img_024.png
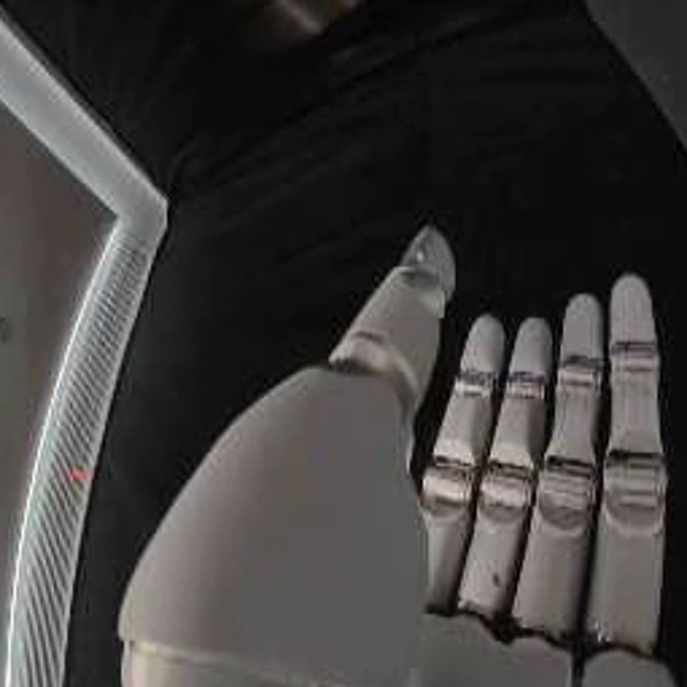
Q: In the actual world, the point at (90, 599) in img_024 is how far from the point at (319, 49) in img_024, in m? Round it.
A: 1.84 m
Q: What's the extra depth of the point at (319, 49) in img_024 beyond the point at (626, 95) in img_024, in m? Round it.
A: 0.66 m
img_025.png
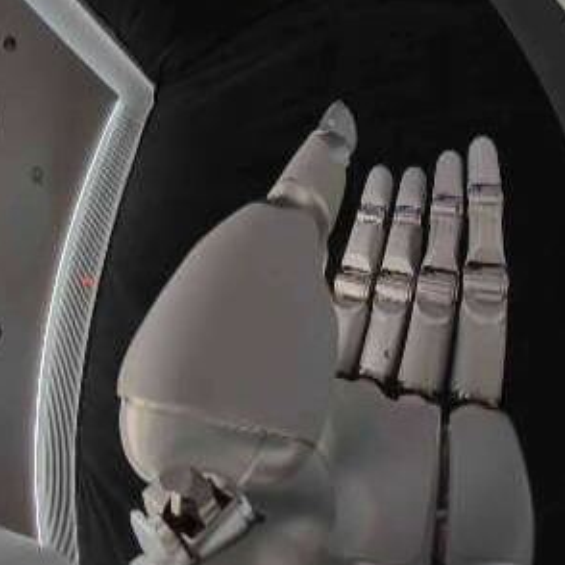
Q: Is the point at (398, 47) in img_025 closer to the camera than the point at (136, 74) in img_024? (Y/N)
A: Y
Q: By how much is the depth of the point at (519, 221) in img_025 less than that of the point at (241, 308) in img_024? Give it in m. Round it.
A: 0.67 m
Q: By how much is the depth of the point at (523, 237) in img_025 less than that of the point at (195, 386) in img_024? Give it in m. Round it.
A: 0.69 m
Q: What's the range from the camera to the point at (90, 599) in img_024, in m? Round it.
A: 1.09 m
